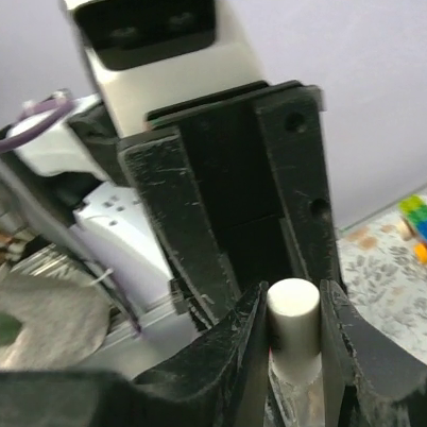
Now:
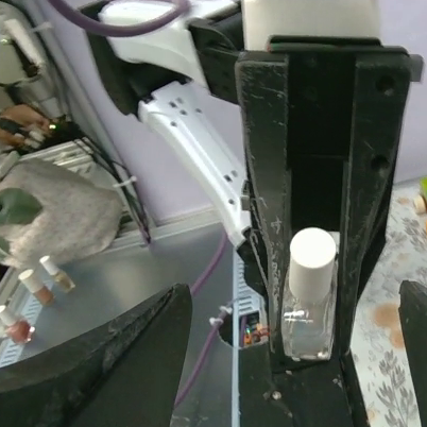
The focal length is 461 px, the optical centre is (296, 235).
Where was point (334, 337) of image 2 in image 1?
moved
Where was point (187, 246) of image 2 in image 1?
[178, 328]
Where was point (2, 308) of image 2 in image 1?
out of view
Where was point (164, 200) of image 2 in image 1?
[146, 284]
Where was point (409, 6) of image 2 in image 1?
[341, 33]
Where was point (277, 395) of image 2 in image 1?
out of view
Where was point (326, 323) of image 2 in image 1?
moved
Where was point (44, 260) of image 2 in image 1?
hidden
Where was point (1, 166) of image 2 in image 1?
out of view
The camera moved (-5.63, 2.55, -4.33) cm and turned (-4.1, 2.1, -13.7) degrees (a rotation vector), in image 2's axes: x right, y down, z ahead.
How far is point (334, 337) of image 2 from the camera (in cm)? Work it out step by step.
Match in image 1: it moved, so can't triangulate
Depth ≈ 18.9 cm
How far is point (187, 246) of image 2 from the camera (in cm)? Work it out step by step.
Match in image 1: (178, 328)
Lens distortion: small
Corrected for the turn = (178, 328) rotated by (4.1, -2.1, 13.7) degrees = (146, 263)
Parallax in x = 146 - 187 = -41 px
Pixels from centre = 146 - 296 = -150 px
Depth = (focal length × move right - pixels from centre × move ahead) / parallax = (461 × (-5.63) - (-150) × (-4.33)) / (-41) = (-2595.43 - 649.5) / (-41) = -3244.93 / (-41) = 79.1 cm
